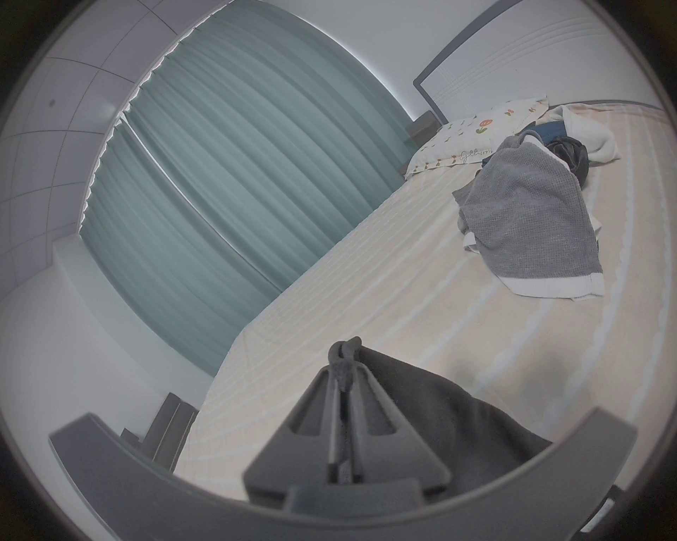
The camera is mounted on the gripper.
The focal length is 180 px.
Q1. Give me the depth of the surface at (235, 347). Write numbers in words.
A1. One thousand fifteen millimetres.

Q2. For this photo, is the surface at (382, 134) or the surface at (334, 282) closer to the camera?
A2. The surface at (334, 282).

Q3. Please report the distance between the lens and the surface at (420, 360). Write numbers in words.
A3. Two hundred seventeen millimetres.

